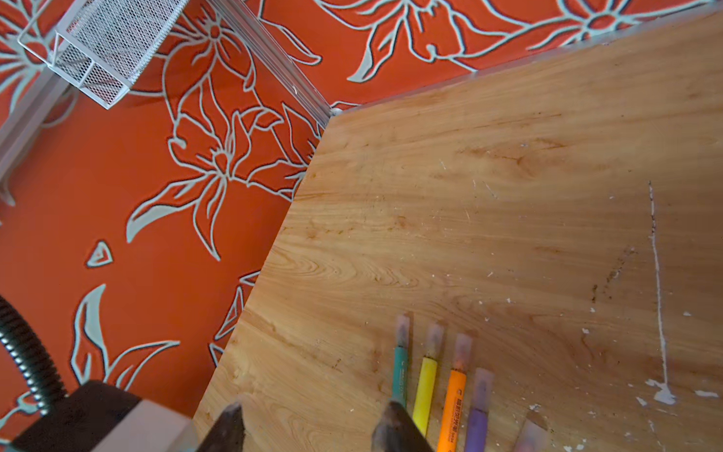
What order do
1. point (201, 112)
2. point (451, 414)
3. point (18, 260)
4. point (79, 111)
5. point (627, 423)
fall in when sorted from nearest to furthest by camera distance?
point (627, 423), point (451, 414), point (18, 260), point (79, 111), point (201, 112)

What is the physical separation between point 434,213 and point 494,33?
267 mm

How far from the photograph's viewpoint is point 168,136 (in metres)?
0.539

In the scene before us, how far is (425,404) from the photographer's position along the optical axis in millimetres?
341

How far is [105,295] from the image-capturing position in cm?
47.4

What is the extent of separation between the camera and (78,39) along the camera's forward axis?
32.2cm

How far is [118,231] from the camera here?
1.589 ft

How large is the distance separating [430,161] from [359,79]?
0.269 m

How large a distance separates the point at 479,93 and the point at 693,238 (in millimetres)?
305

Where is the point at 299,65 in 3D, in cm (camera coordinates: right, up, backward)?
(-13.9, 32.4, -69.9)

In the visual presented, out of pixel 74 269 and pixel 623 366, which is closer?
pixel 623 366

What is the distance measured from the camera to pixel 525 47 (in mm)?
519

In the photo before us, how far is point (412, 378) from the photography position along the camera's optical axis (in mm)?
370

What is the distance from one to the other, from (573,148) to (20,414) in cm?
79.5

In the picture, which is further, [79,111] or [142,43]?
[79,111]

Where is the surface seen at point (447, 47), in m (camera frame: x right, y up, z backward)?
(0.132, 0.267, -0.557)

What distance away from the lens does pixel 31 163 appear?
1.313 feet

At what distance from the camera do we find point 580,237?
0.353 meters

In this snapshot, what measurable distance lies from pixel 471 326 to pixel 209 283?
0.480 m

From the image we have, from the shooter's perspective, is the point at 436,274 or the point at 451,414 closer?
the point at 451,414

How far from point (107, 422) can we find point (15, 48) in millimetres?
569

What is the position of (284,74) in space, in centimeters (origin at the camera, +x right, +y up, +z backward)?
(-17.2, 30.8, -70.1)

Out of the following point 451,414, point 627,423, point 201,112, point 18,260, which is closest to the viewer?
point 627,423
